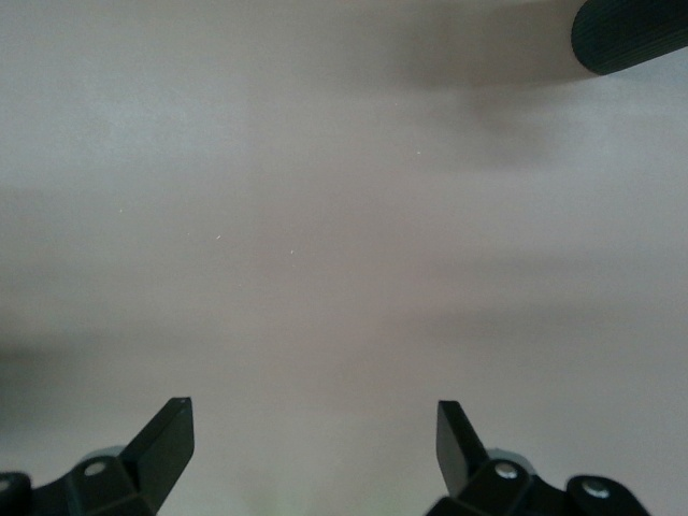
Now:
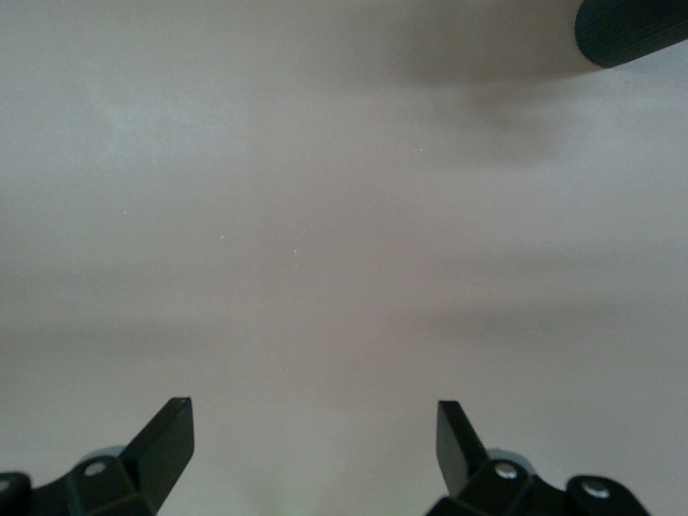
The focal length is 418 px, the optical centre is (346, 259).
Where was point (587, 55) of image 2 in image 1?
[583, 62]
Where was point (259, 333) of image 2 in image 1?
[255, 334]
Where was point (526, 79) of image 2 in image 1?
[523, 84]
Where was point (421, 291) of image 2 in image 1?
[417, 293]
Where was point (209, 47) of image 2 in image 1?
[208, 47]
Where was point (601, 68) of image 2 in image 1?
[596, 75]
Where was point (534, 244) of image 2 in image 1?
[529, 247]
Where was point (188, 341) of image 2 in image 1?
[183, 341]
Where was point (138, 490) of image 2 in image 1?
on the gripper
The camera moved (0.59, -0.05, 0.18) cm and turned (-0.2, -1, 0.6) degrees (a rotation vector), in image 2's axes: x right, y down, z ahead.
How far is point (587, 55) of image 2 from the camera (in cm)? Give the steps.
Match in image 1: (583, 62)
Lens distortion: small
Corrected for the turn = (583, 62) rotated by (0.2, 1, -0.6) degrees = (591, 56)
Parallax in x = 591 − 587 = 4 px, too small to triangulate
Depth ≈ 50.5 cm
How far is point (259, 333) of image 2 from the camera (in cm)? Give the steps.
Match in image 1: (255, 334)
Lens distortion: small
Corrected for the turn = (255, 334) rotated by (0.2, 1, -0.6) degrees = (263, 333)
Parallax in x = 263 − 259 = 4 px, too small to triangulate
Depth ≈ 58.0 cm
